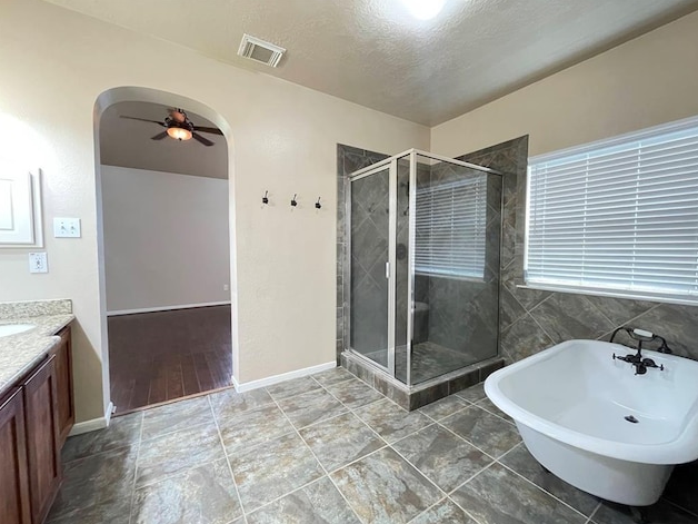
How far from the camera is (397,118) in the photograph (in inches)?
127

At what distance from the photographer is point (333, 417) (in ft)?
6.87

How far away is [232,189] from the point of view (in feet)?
7.81

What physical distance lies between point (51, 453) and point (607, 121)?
13.0 ft

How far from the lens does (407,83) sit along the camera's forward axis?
2.57 meters

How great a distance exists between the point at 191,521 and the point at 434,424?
60.4 inches

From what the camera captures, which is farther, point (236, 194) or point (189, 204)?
point (189, 204)

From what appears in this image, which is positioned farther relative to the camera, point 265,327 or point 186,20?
point 265,327

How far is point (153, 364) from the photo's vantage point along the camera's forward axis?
9.97 feet

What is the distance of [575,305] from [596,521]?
1.51 metres

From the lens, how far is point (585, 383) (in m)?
2.01

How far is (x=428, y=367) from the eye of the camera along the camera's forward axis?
8.48 ft

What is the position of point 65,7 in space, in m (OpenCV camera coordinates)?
(-1.80, -1.62, 1.77)

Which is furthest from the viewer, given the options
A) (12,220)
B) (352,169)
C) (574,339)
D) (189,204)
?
(189,204)

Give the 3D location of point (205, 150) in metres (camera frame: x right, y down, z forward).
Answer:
(-2.46, -1.90, 4.76)

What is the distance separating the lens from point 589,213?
227 cm

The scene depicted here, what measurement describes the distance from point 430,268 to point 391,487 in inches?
72.7

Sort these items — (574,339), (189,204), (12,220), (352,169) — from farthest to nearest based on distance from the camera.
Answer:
(189,204) > (352,169) > (574,339) > (12,220)

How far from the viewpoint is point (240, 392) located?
2441mm

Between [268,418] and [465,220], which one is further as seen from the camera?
[465,220]

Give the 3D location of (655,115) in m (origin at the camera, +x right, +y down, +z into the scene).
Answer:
(2.10, -1.00, 1.91)

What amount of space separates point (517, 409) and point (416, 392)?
0.98 metres

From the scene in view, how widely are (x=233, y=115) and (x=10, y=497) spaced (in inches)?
97.1
